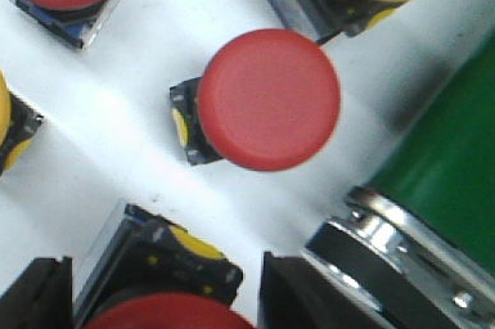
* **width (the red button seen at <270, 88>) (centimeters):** 4
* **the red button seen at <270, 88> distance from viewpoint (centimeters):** 17
